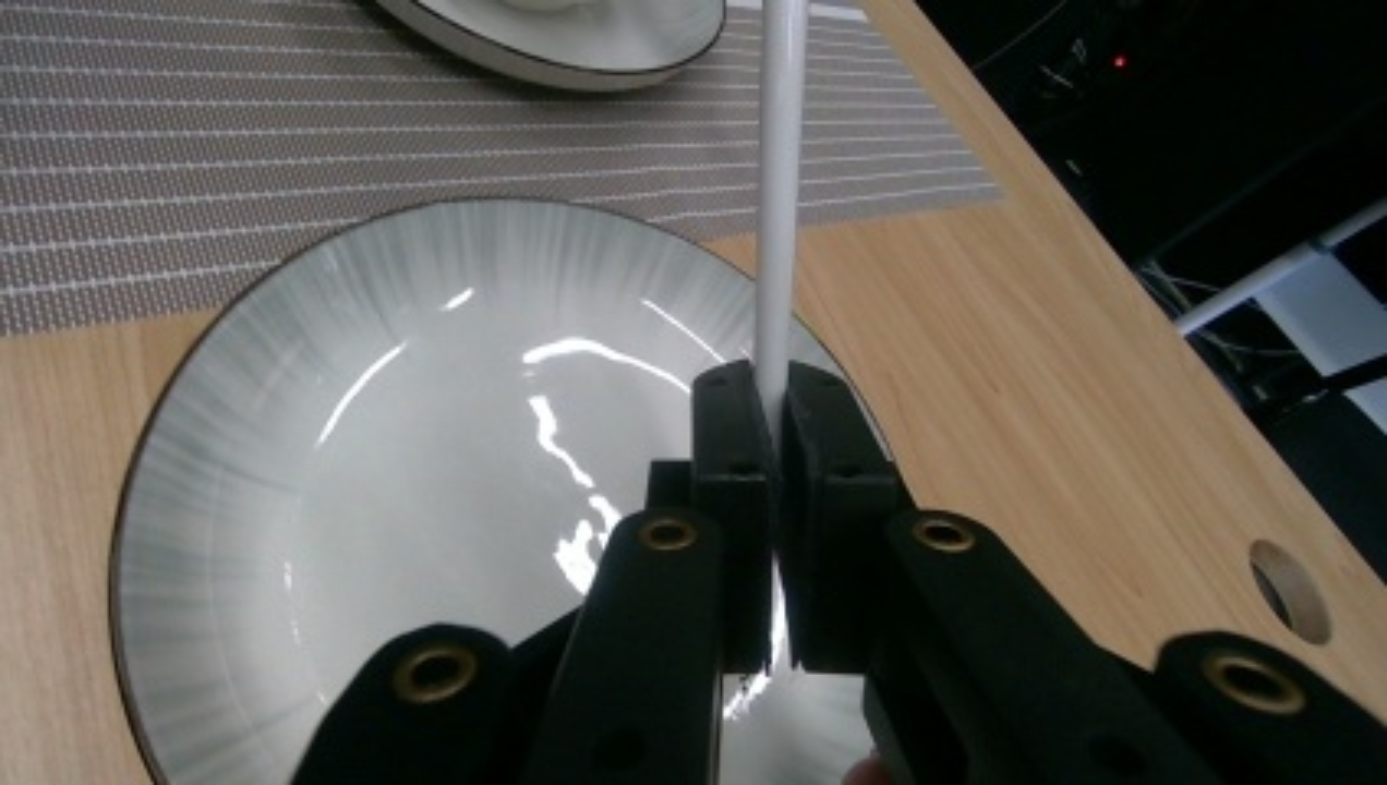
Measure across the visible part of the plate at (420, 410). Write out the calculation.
Physical size ≈ 16.3 cm
Edges: (114, 624), (721, 262)
Size in pixels = √((721 - 114)² + (624 - 262)²) = 707 px
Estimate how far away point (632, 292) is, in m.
0.215
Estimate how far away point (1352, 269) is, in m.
1.407
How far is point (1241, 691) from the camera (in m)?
0.053
